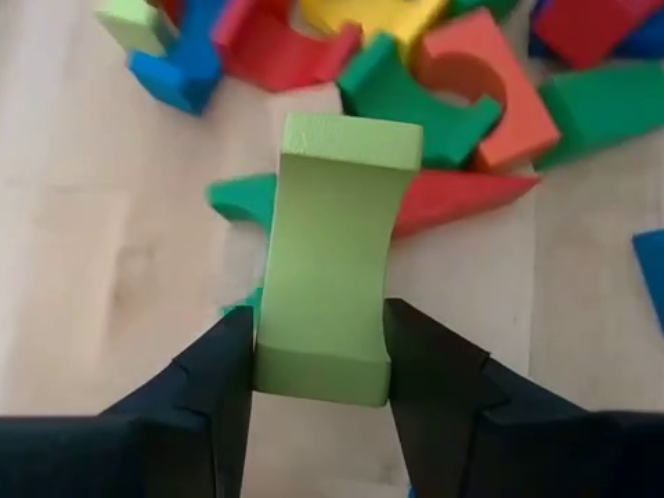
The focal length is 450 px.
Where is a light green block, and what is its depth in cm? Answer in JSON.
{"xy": [349, 157], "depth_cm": 9.2}
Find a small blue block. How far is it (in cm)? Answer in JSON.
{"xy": [180, 76], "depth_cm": 19.6}
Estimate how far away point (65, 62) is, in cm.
24.2
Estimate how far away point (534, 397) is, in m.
0.06
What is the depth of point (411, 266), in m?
0.20
